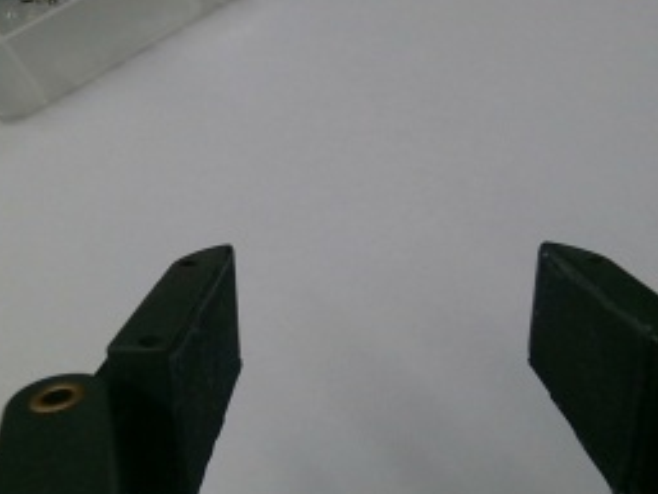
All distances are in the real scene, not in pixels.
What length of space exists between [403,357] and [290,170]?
0.121 m

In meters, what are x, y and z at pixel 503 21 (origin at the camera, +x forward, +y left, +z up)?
(0.341, -0.108, 0.140)

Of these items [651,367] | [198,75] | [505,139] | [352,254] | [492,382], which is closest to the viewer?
[651,367]

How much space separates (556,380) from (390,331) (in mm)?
124

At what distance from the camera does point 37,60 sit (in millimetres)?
345

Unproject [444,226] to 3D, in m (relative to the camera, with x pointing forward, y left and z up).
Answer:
(0.243, -0.051, 0.009)

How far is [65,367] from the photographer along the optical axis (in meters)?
0.228

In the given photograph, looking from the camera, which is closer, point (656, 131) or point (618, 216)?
point (618, 216)

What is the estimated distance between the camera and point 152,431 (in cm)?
7.1

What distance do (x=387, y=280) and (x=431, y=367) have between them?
0.043m

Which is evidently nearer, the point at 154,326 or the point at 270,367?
the point at 154,326

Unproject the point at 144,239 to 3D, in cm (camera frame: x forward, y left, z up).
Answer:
(26.8, 8.8, 0.4)

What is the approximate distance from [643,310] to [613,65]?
270 mm

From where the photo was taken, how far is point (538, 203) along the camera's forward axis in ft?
0.796

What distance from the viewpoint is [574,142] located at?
0.865 feet

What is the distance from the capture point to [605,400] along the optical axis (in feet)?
0.253

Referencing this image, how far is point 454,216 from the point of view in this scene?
246 mm

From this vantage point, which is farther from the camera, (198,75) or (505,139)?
(198,75)

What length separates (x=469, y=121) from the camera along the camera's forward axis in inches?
11.23

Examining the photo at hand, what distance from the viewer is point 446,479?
0.176 metres

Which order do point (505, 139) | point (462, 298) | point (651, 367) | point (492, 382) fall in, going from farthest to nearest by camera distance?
point (505, 139), point (462, 298), point (492, 382), point (651, 367)

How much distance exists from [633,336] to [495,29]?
1.015 ft
